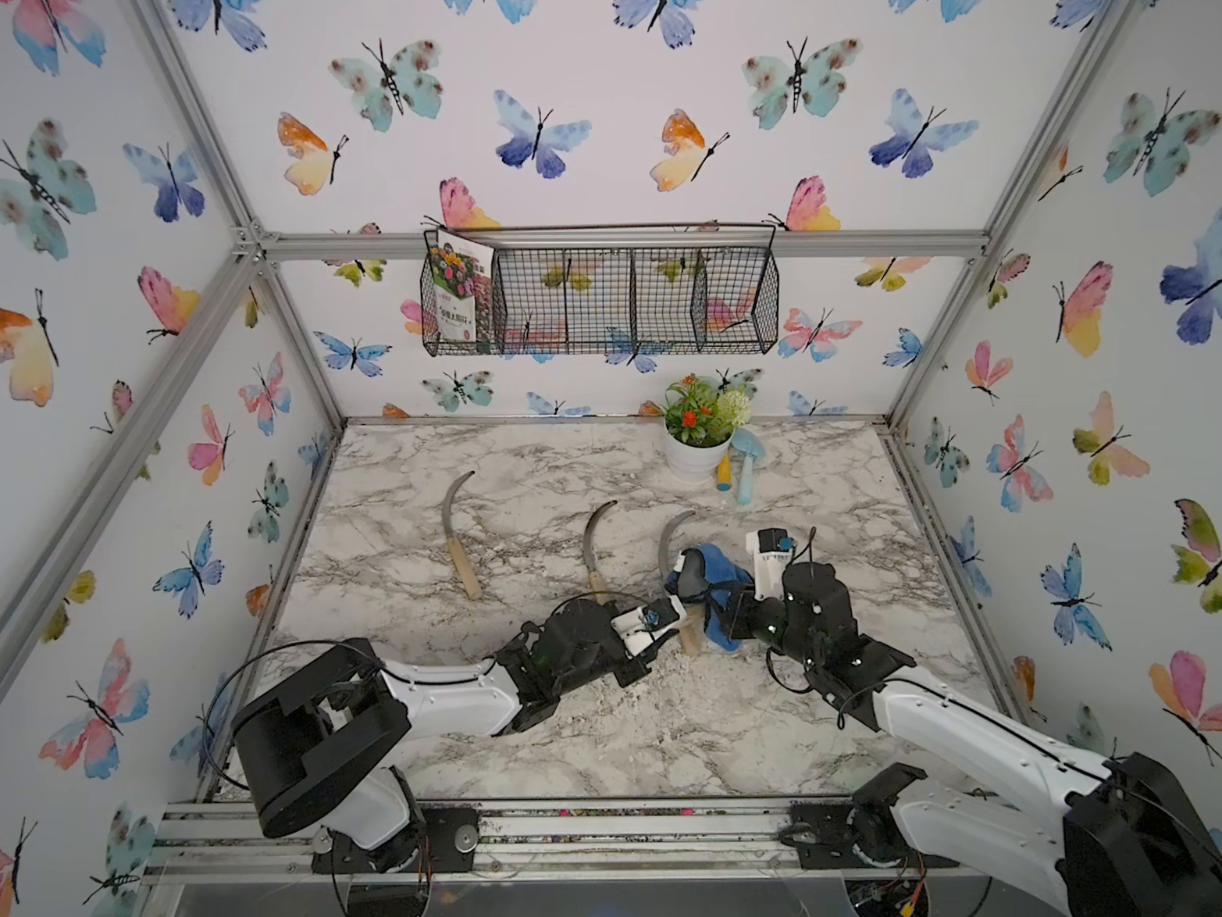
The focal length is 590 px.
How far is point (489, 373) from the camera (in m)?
1.20
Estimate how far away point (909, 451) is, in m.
1.24
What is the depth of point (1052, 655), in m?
0.86
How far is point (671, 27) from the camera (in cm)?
75.6
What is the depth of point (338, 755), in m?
0.43
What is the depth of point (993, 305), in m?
0.98
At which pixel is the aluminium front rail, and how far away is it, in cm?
(205, 840), 76.0 cm
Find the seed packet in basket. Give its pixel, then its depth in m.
(457, 265), 0.894 m
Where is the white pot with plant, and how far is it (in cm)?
(700, 423), 102.7 cm
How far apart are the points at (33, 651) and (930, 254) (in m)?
1.30
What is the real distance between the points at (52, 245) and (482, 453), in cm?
68.8
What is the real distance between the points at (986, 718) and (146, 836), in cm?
96.5
